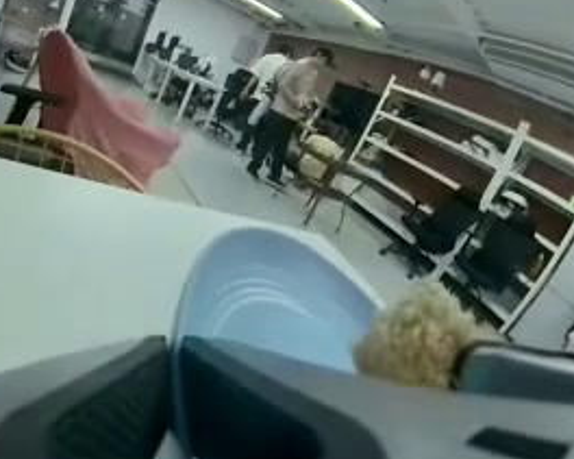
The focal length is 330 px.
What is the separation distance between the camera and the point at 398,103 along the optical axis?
482.2 centimetres

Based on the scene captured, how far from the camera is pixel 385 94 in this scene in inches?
187.84

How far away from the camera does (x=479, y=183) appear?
4259 millimetres

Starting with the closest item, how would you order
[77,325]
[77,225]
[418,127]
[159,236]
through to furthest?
[77,325] < [77,225] < [159,236] < [418,127]

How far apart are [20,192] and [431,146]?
516.9cm

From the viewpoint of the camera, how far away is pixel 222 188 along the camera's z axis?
3.012 m

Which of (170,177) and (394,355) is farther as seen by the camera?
(170,177)

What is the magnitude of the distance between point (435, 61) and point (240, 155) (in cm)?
340.1

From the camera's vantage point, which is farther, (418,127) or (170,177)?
(418,127)

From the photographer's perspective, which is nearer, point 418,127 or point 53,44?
point 53,44

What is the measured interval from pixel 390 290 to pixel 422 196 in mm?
2073

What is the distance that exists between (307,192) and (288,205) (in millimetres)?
909

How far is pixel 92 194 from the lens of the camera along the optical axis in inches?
12.08

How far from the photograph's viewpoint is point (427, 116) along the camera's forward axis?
4714 mm

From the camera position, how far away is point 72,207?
27.2 cm

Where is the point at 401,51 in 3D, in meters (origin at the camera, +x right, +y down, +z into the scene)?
(2.013, -2.795, 5.043)

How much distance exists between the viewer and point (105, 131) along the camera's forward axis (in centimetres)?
112.2

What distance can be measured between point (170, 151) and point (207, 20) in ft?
15.175

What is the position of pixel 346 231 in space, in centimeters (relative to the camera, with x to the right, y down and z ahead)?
(67.6, 2.9, 386.3)

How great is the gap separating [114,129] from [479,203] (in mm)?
3921

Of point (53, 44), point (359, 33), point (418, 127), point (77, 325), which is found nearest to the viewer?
point (77, 325)

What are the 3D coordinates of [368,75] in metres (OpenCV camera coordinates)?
(1.464, -2.488, 5.254)

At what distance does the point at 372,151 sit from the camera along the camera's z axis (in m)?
5.062
